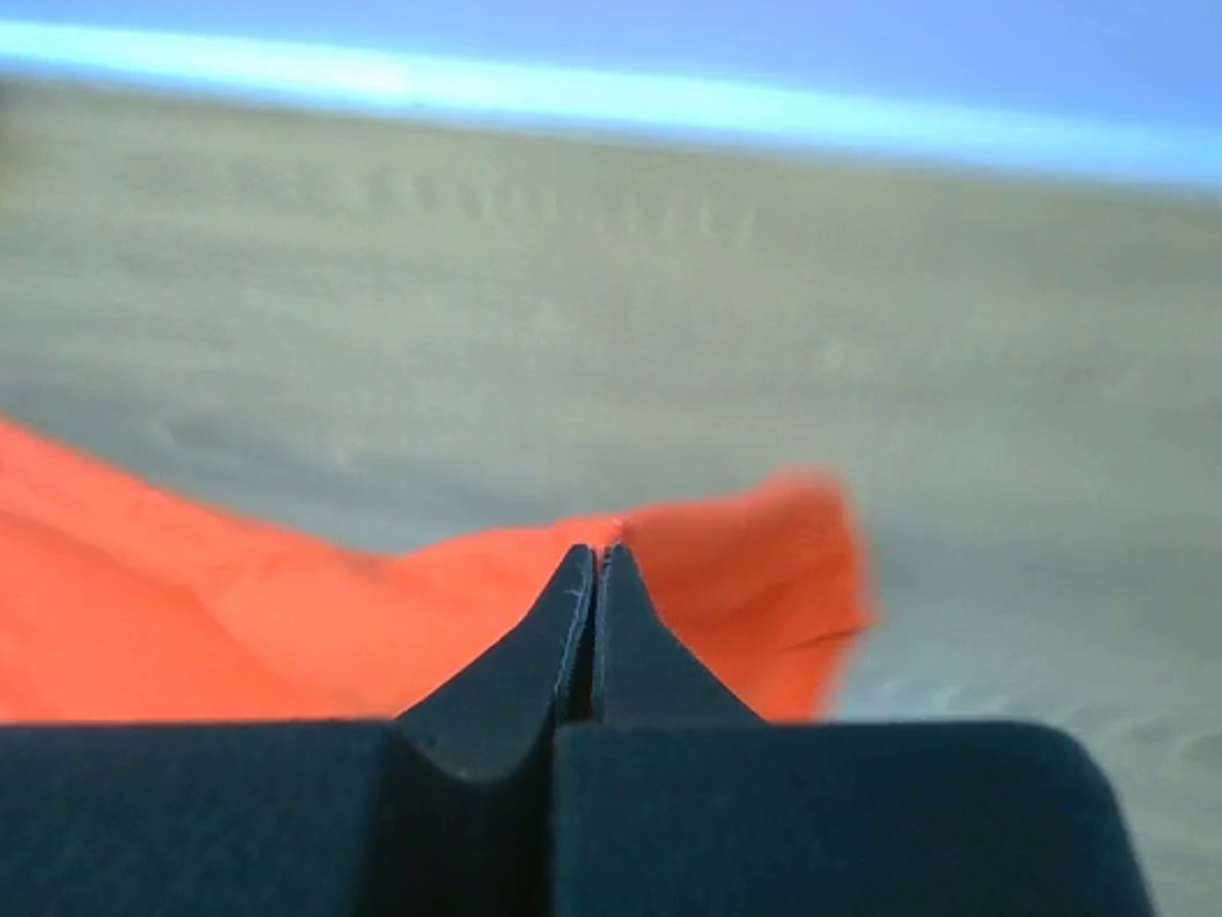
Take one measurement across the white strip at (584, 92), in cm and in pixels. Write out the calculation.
Actual size ≈ 3.4 cm
Opposite edges: (581, 130), (586, 72)
Size in the image = sqrt((586 - 581)^2 + (130 - 72)^2) = 58 px
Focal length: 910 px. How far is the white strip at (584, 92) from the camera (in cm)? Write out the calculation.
Distance = focal length * actual size / size in the image = 910 * 3.4 / 58 = 53.3 cm
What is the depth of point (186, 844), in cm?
3.1
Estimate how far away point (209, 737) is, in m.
0.034
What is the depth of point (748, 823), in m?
0.032
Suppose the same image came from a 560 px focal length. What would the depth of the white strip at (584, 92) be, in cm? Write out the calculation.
Distance = focal length * actual size / size in the image = 560 * 3.4 / 58 = 32.8 cm
